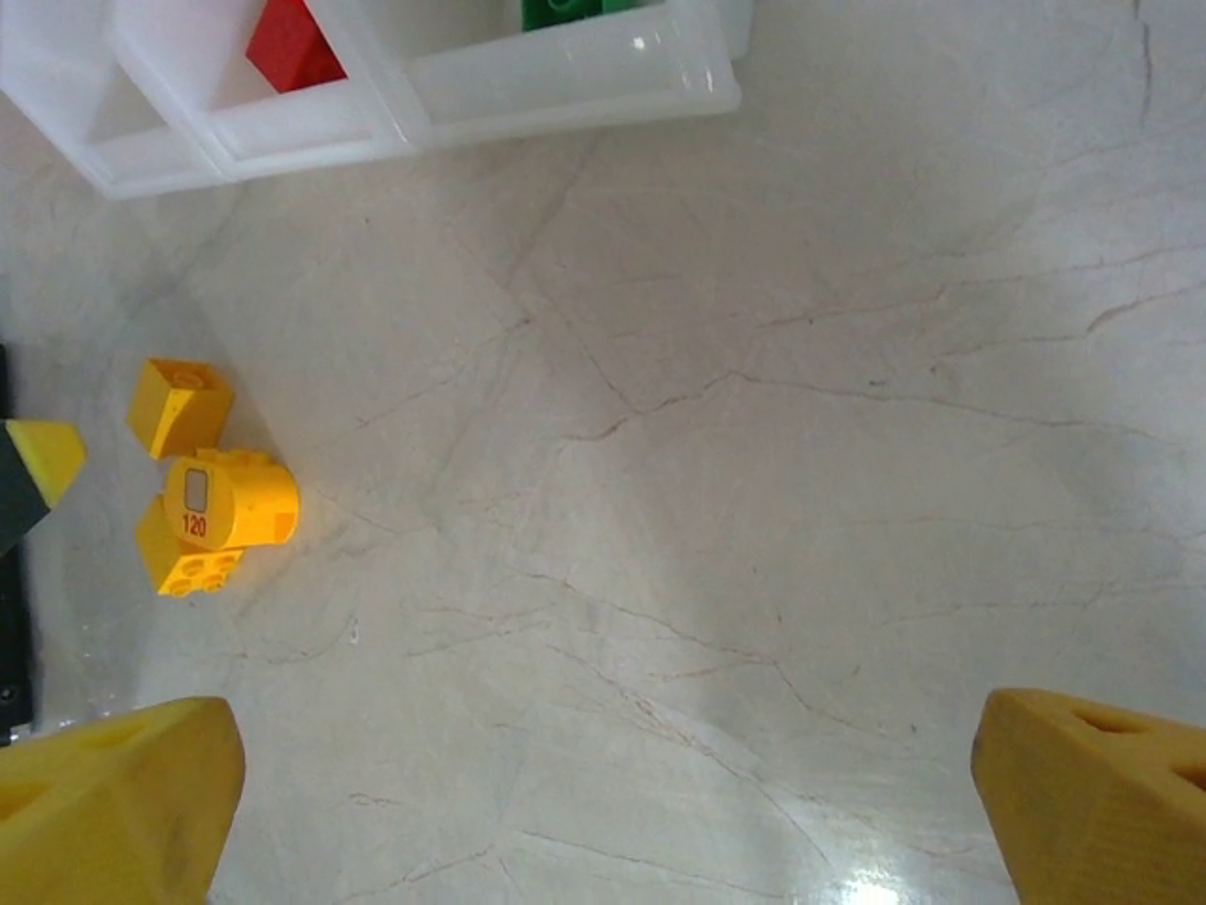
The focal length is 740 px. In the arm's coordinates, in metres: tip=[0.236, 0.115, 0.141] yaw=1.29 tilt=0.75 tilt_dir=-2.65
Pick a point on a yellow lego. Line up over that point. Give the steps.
Yellow lego: at (181, 404)
Where the gripper would land: (864, 601)
Offset right in the image: about -0.312 m
Offset up in the image: about 0.076 m
Image right, in the arm's axes = (cos(yaw), sin(yaw)) = (cos(1.29), sin(1.29)) = (0.277, 0.961)
Image up, in the arm's axes = (-sin(yaw), cos(yaw)) = (-0.961, 0.277)
Move = offset right * image right + offset up * image up = -0.312 * (0.277, 0.961) + 0.076 * (-0.961, 0.277) = (-0.159, -0.279) m
Target = tip + move = (0.236, 0.115) + (-0.159, -0.279) = (0.077, -0.164) m
Length of the move = sqrt((-0.159)^2 + (-0.279)^2) = 0.321 m
Lined up already (within 0.02 m)? 0.321 >= 0.02, so no
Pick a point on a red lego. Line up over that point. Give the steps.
Red lego: at (291, 51)
Where the gripper would land: (864, 601)
Offset right in the image: about -0.201 m
Offset up in the image: about 0.205 m
Image right, in the arm's axes = (cos(yaw), sin(yaw)) = (cos(1.29), sin(1.29)) = (0.277, 0.961)
Image up, in the arm's axes = (-sin(yaw), cos(yaw)) = (-0.961, 0.277)
Move = offset right * image right + offset up * image up = -0.201 * (0.277, 0.961) + 0.205 * (-0.961, 0.277) = (-0.253, -0.136) m
Target = tip + move = (0.236, 0.115) + (-0.253, -0.136) = (-0.017, -0.021) m
Length of the move = sqrt((-0.253)^2 + (-0.136)^2) = 0.287 m
Lined up already (within 0.02 m)? 0.287 >= 0.02, so no
